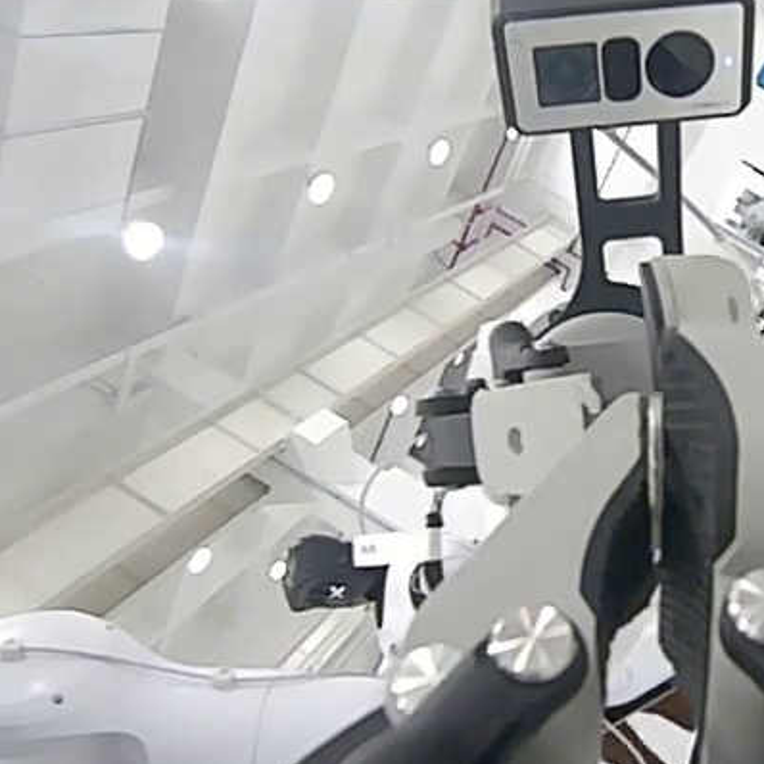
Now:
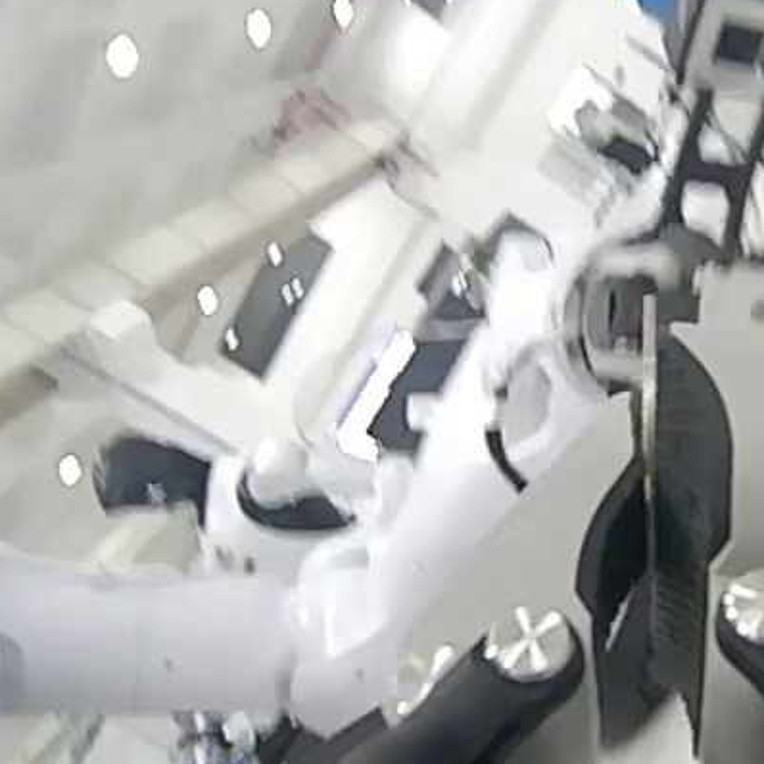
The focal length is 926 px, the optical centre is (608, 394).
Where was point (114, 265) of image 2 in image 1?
[315, 377]
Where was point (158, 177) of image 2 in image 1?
[352, 296]
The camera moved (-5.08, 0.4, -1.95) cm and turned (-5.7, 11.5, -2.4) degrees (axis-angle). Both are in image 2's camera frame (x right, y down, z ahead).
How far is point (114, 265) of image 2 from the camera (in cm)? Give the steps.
Match in image 1: (315, 377)
Lens distortion: too large to triangulate
Depth: about 507.2 cm
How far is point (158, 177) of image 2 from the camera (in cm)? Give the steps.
Match in image 1: (352, 296)
Lens distortion: too large to triangulate
Depth: about 525.4 cm
